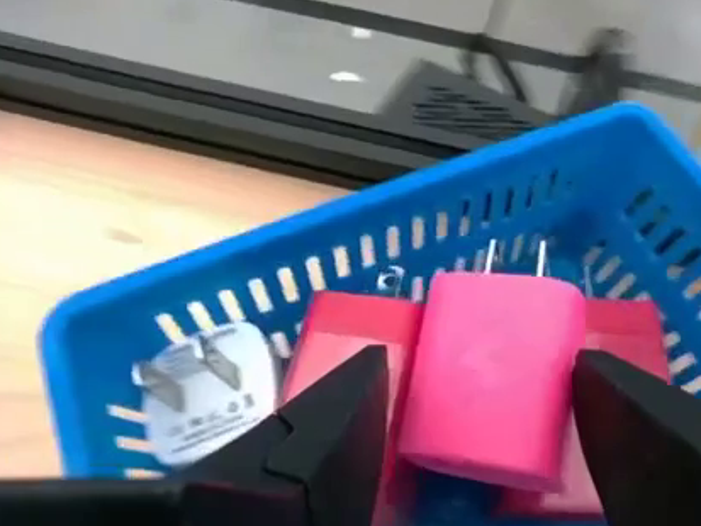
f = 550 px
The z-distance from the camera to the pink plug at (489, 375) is 0.086 metres.
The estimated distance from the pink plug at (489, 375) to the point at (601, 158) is 0.085 metres.
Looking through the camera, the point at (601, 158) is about 0.141 metres away.
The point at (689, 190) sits 0.123 metres from the camera.
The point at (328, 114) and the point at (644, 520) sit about 0.161 metres from each other.
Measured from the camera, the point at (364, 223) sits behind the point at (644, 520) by 0.053 metres.
